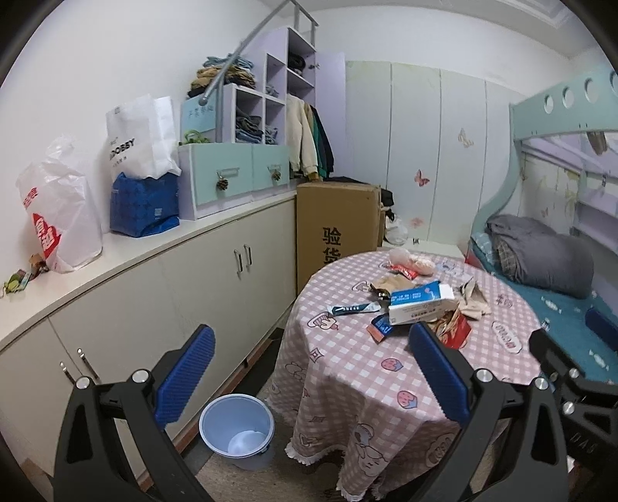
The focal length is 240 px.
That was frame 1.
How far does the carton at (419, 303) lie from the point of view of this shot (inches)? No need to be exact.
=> 13
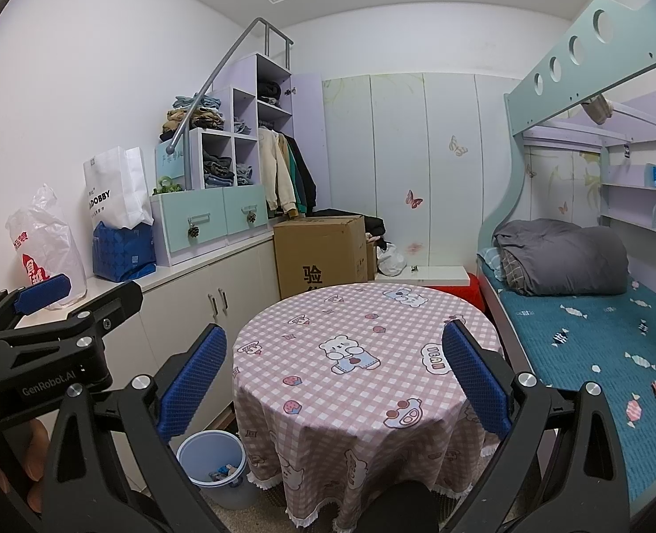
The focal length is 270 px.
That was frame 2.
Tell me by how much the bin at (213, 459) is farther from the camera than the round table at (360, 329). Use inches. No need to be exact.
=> 7
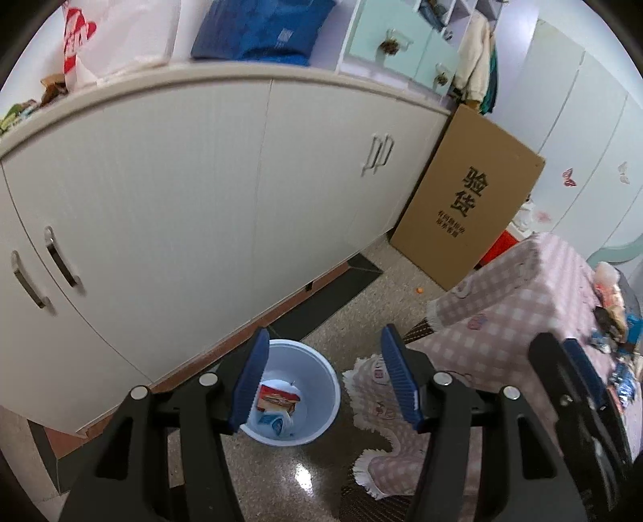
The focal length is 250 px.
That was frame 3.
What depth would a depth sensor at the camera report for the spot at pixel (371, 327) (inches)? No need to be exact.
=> 37
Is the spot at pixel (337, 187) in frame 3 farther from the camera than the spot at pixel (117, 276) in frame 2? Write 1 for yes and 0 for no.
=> 0
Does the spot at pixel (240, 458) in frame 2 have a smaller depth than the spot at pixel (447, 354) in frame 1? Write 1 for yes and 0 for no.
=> 0
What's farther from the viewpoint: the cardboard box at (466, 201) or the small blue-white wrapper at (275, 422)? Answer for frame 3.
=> cardboard box
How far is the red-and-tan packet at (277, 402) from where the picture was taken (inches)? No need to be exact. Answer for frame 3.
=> 24
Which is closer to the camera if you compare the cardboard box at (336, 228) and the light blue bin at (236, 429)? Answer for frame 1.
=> light blue bin
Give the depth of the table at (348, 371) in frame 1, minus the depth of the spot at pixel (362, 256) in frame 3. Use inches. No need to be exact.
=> -35
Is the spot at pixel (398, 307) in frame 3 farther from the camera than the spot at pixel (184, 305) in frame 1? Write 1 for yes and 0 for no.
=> 1
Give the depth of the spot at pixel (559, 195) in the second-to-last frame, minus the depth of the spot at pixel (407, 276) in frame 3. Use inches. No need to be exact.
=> 10
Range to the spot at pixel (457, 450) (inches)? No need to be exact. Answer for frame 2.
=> 16
